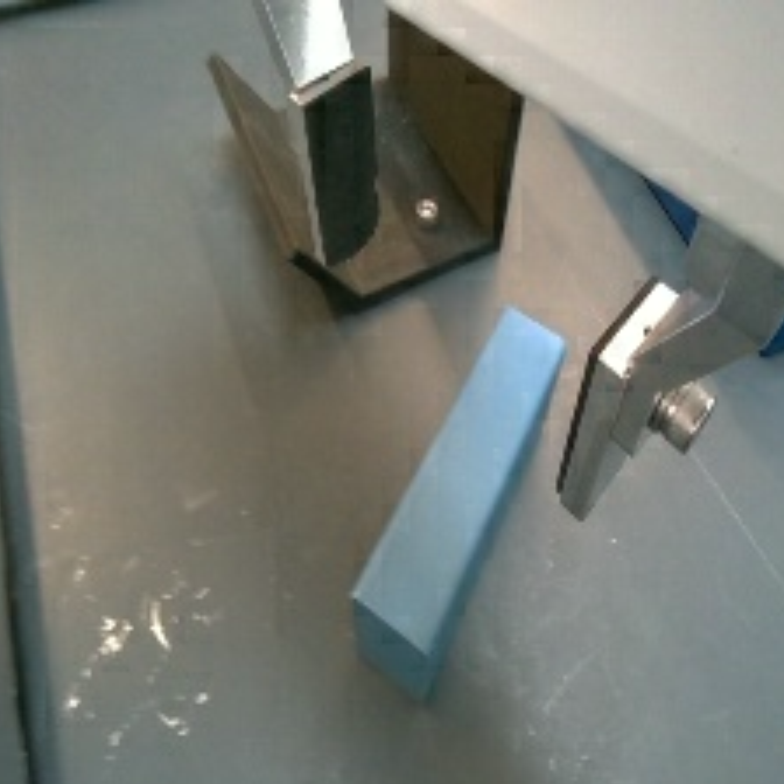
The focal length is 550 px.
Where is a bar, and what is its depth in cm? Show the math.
Position in the image: (463, 502)
Edges: (413, 482), (497, 517)
Apparent span = √((497 − 413)² + (517 − 482)²) = 91 px
Actual span ≈ 2.7 cm
Depth = focal length × actual span ÷ apparent span = 550 × 2.7 ÷ 91 = 16.3 cm
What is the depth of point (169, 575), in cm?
19.3
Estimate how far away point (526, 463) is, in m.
0.22
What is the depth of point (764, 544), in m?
0.21
